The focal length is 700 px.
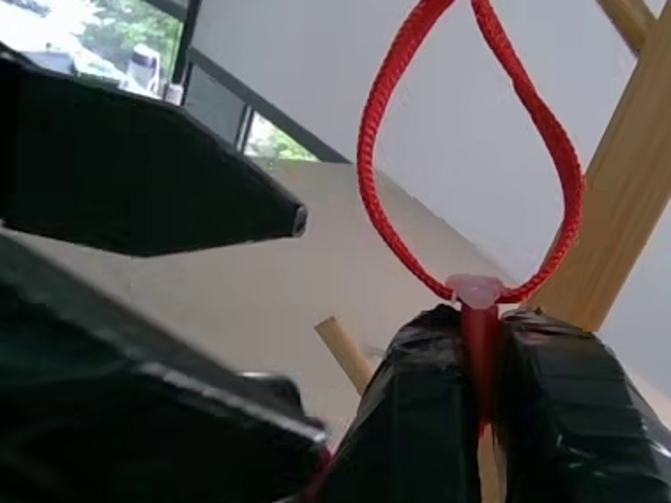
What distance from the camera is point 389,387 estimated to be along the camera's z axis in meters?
0.070

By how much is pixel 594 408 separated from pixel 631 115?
0.344ft

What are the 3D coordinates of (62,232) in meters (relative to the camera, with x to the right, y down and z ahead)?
(-0.046, -0.003, 0.123)

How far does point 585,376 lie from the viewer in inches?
2.72

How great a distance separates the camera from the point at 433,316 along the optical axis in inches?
3.69

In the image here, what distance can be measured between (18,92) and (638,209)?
124 millimetres

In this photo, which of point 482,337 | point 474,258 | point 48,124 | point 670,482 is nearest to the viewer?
point 670,482

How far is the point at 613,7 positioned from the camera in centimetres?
16.1

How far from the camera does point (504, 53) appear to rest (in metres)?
0.102

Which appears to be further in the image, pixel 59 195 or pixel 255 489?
pixel 59 195

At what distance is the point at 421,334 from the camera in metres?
0.086

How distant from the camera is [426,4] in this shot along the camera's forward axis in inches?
4.06

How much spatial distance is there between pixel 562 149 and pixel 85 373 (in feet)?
0.254

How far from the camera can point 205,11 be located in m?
1.257

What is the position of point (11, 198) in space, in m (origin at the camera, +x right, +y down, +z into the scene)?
(-0.055, -0.009, 0.124)

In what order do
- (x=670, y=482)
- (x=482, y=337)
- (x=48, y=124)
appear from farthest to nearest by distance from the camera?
(x=48, y=124) > (x=482, y=337) > (x=670, y=482)

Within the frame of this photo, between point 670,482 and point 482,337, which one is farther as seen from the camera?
point 482,337

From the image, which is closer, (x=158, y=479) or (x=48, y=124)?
(x=158, y=479)

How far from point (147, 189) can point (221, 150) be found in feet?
0.046

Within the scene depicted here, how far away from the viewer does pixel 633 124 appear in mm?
150

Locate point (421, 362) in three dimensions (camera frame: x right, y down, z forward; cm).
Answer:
(0.9, 1.2, 7.5)

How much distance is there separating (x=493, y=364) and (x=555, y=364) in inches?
0.62

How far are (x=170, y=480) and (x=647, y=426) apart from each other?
0.045 m
